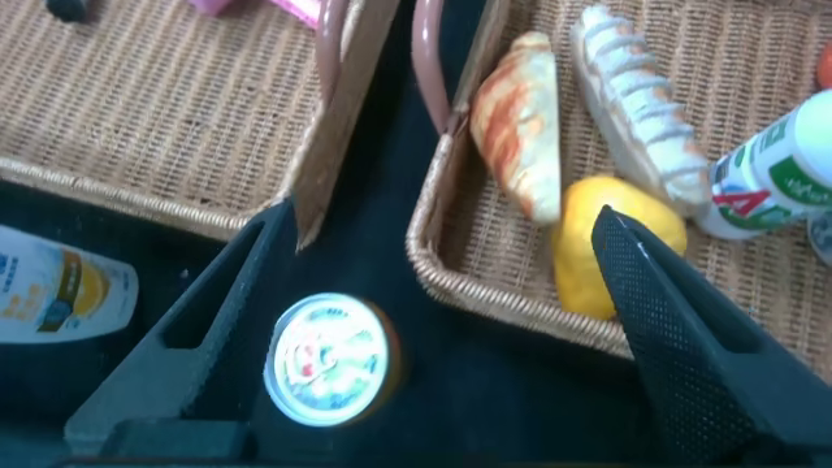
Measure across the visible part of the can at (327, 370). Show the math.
True span ≈ 6.0 cm
Edges: (325, 294), (330, 427)
Span in the image = √((330 − 325)² + (427 − 294)²) = 133 px
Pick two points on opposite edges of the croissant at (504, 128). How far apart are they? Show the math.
True span ≈ 5.2 cm
Edges: (471, 130), (558, 127)
Span in the image = √((558 − 471)² + (130 − 127)²) = 87 px
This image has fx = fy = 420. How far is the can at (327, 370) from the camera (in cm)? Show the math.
Distance = focal length × true span / span in the image = 420 × 6.0 / 133 = 18.9 cm
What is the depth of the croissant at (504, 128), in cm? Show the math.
Distance = focal length × true span / span in the image = 420 × 5.2 / 87 = 25.1 cm
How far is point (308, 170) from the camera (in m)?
0.263
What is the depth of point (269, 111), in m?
0.335
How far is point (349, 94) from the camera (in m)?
0.296
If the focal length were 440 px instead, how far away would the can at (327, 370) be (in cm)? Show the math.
Distance = focal length × true span / span in the image = 440 × 6.0 / 133 = 19.8 cm
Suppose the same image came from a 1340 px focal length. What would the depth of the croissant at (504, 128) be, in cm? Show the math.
Distance = focal length × true span / span in the image = 1340 × 5.2 / 87 = 80.1 cm
